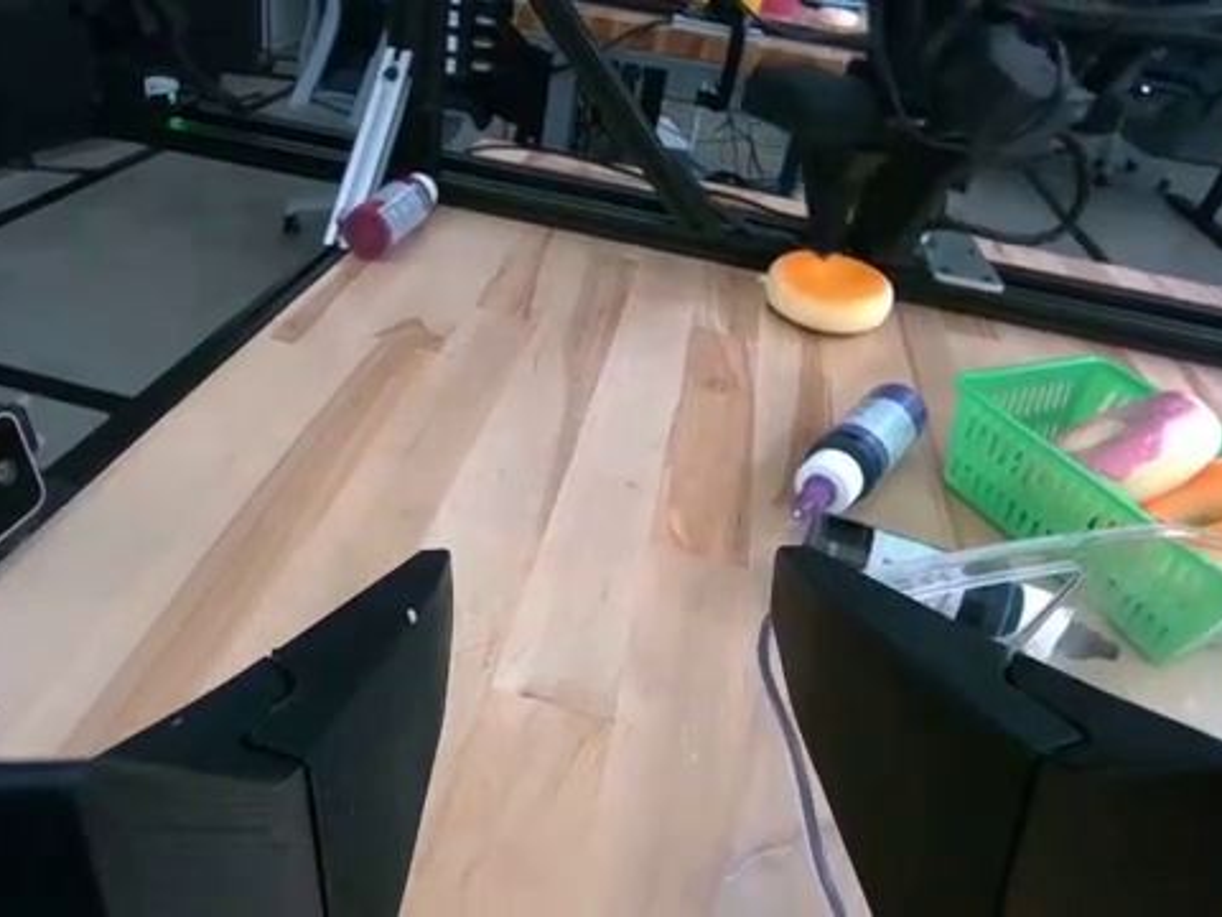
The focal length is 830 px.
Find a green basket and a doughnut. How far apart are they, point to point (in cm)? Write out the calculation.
Green basket: pixel (1182, 607), depth ~ 30.1 cm
Doughnut: pixel (1149, 441), depth ~ 34.3 cm
Offset across the image ~ 6.4 cm
Depth offset = 34.3 - 30.1 = 4.2 cm
Distance = sqrt(offset across the image**2 + depth offset**2) = sqrt(6.4**2 + 4.2**2) = 7.7 cm
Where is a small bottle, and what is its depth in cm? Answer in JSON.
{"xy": [385, 217], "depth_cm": 53.7}
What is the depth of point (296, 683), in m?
0.070
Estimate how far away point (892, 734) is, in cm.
7.7
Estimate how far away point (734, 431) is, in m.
0.439
